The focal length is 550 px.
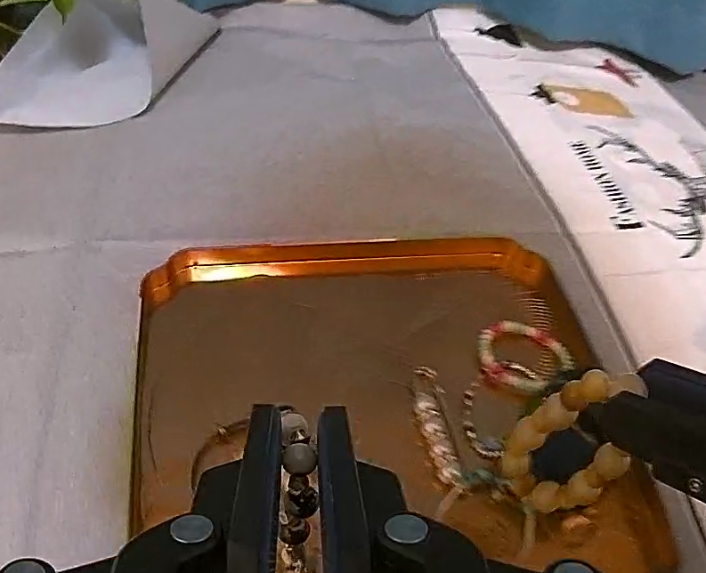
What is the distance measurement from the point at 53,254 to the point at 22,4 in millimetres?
292

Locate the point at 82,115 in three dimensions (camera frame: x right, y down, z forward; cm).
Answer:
(-24.3, -15.7, 43.8)

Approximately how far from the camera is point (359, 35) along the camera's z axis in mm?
598

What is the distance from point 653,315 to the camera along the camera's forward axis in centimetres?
34.4

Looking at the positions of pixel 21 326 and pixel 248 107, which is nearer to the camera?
pixel 21 326

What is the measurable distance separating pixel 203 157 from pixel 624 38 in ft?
1.941

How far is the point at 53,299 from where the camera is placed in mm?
304

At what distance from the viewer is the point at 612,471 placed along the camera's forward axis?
0.573 ft

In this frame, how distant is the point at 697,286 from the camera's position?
0.371 meters

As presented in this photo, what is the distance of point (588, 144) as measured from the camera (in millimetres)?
491

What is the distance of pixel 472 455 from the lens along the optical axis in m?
0.265

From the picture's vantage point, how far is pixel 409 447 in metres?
0.266

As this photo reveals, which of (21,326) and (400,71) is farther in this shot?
(400,71)

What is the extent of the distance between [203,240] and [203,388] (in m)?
0.113

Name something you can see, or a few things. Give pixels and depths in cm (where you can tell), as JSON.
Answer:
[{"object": "grey cloth", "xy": [55, 352], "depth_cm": 27.9}, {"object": "wooden bead bracelet", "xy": [558, 455]}, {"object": "copper tray", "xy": [340, 254], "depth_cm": 34.1}]

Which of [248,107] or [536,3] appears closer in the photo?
[248,107]

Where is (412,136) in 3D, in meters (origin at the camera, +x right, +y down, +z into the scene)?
(0.053, -0.129, 0.461)
